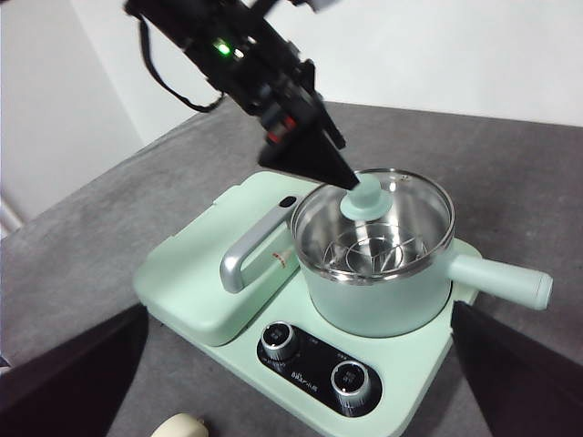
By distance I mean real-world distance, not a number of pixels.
Kindly provide the distance between point (65,248) and point (325,304). A rough figure will do.
539mm or so.
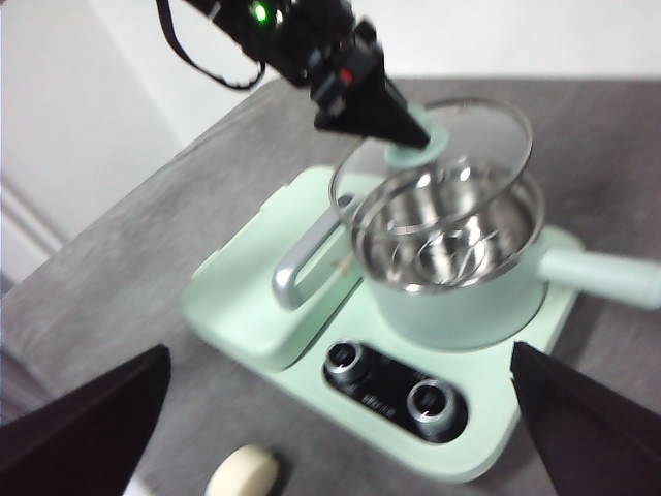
Kindly provide the distance between point (344,439) and point (100,439). A rough figure will do.
362mm or so.
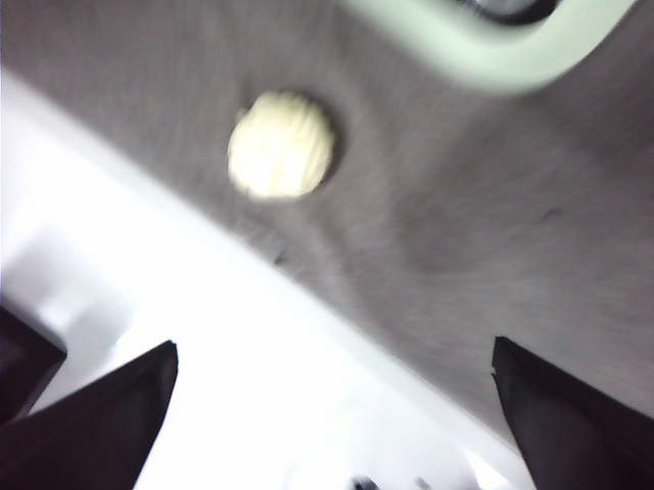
Kindly provide the distance between point (325,243) and point (522,343). A rough figure will do.
135mm or so.
